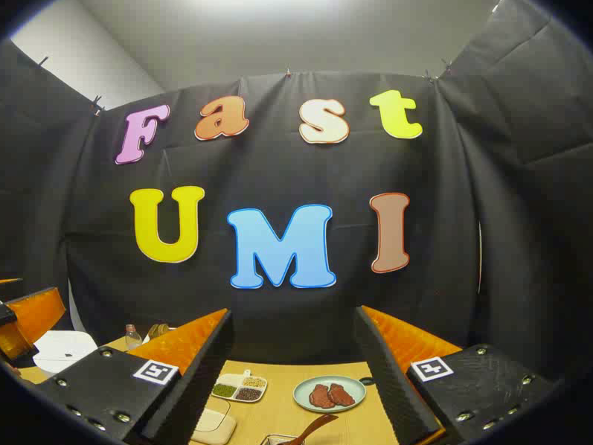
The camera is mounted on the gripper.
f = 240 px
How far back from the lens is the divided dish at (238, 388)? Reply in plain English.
From the lens, the divided dish at (238, 388) is about 0.550 meters away.
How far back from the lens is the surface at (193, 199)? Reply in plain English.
From the lens, the surface at (193, 199) is about 0.807 meters away.
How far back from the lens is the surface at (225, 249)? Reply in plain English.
From the lens, the surface at (225, 249) is about 0.789 meters away.
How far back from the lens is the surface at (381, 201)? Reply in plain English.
From the lens, the surface at (381, 201) is about 0.802 meters away.
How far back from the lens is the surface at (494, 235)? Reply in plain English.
From the lens, the surface at (494, 235) is about 0.621 meters away.
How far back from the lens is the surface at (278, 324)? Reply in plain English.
From the lens, the surface at (278, 324) is about 0.759 meters away.
